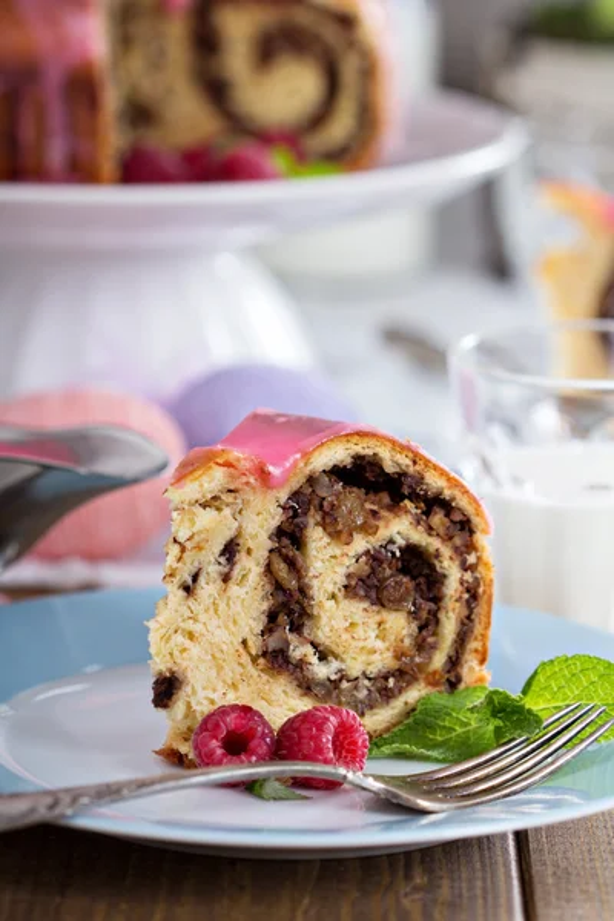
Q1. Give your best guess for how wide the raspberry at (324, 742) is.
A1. around 2.0 centimetres

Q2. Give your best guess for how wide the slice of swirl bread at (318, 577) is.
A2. around 8.3 centimetres

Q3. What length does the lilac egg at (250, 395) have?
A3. around 5.8 centimetres

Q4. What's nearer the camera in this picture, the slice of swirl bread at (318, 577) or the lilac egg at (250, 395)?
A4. the slice of swirl bread

